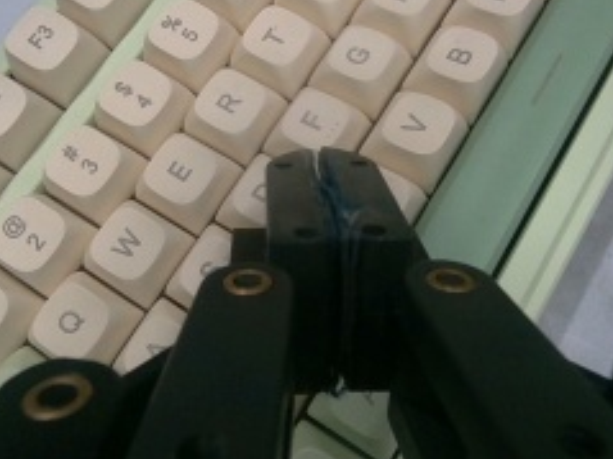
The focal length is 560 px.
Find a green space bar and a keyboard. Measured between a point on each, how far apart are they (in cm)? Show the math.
Green space bar: pixel (496, 175), depth ≈ 11.1 cm
Keyboard: pixel (455, 50), depth ≈ 11.9 cm
Offset across the image ≈ 2.8 cm
Depth offset = 11.9 − 11.1 = 0.8 cm
Distance = √(offset across the image² + depth offset²) = √(2.8² + 0.8²) = 2.9 cm
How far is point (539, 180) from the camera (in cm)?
11.3
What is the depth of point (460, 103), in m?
0.117
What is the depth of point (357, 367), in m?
0.086
